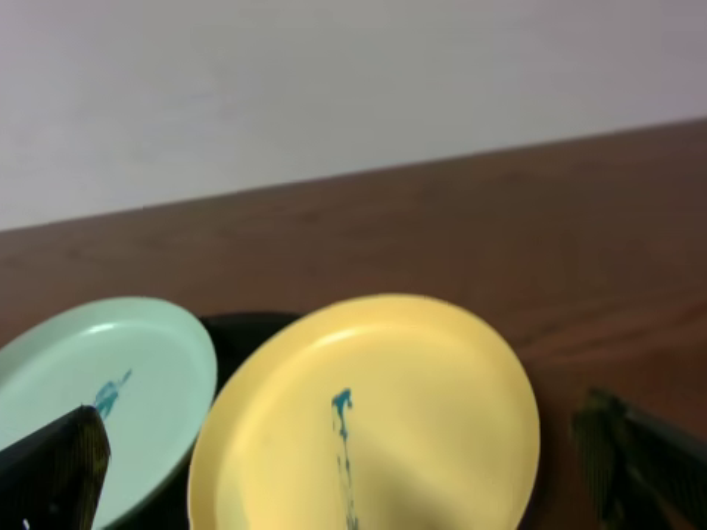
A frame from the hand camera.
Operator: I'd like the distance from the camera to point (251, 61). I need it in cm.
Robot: 53.1
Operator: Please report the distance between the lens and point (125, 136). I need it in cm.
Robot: 58.9
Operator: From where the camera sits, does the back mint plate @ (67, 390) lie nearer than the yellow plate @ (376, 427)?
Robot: Nope.
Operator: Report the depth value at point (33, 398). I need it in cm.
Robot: 31.9
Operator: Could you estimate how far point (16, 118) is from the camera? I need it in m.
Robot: 0.585
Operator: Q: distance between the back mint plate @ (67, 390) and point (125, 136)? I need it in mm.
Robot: 378
